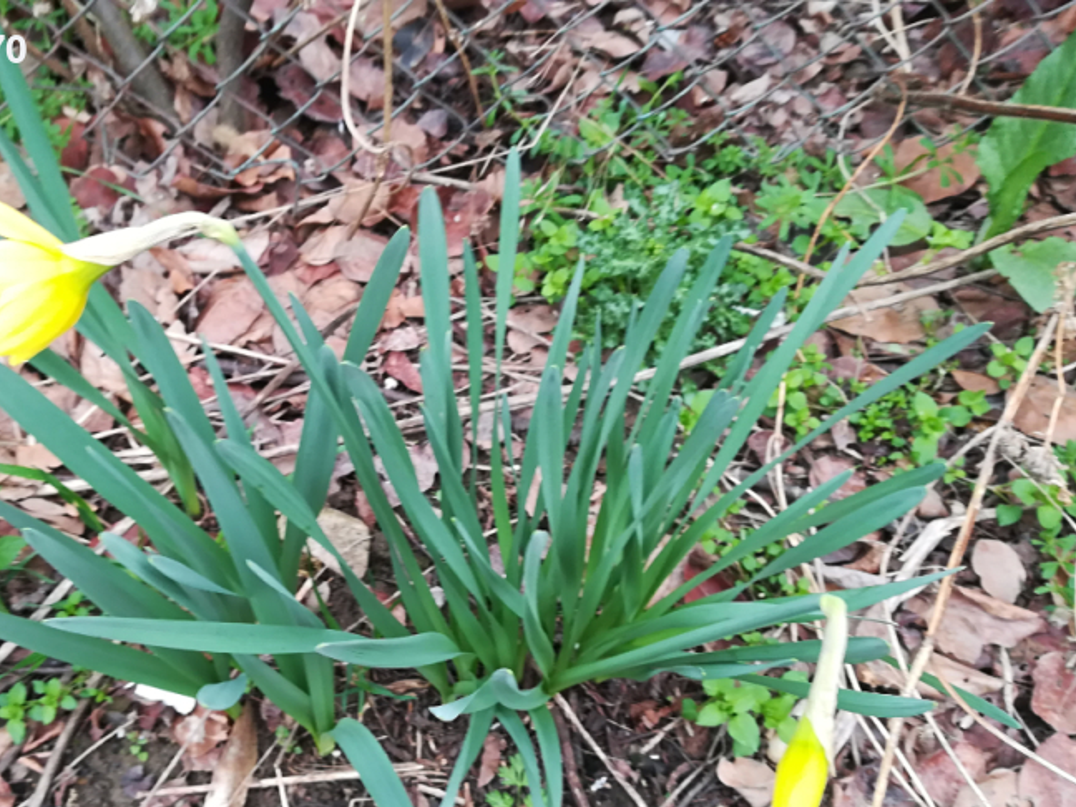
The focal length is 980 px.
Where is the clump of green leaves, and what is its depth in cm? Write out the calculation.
Location: (743, 711)
Opposite edges: (681, 706), (794, 721)
Span in the image = sqrt((794 - 681)^2 + (721 - 706)^2) = 114 px
True span ≈ 5.0 cm
Distance from the camera = focal length * true span / span in the image = 980 * 5.0 / 114 = 43.0 cm
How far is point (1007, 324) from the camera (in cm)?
56.6
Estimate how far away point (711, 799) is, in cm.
43.8
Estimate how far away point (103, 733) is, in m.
0.453
